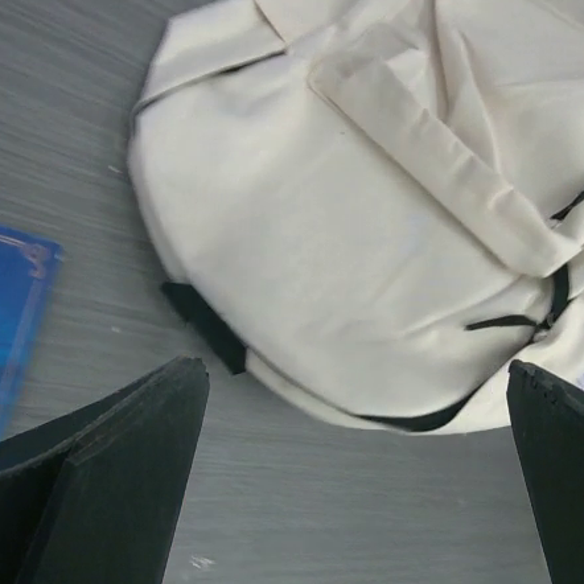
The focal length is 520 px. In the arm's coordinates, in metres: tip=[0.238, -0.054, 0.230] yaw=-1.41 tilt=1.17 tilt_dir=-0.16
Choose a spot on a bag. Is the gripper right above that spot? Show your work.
Bag: pixel (420, 185)
Going straight down, the gripper lands at: (151, 382)
Offset right in the image ≈ 0.128 m
Offset up in the image ≈ 0.122 m
Image right, in the arm's axes = (cos(yaw), sin(yaw)) = (cos(-1.41), sin(-1.41)) = (0.160, -0.987)
Image up, in the arm's axes = (-sin(yaw), cos(yaw)) = (0.987, 0.160)
Move = offset right × image right + offset up × image up = 0.128 × (0.160, -0.987) + 0.122 × (0.987, 0.160) = (0.141, -0.107) m
New position = tip + move = (0.238, -0.054) + (0.141, -0.107) = (0.379, -0.161) m
Length of the move = √(0.141² + (-0.107)²) = 0.177 m
Lined up (within 0.02 m)? 0.177 ≥ 0.02, so no
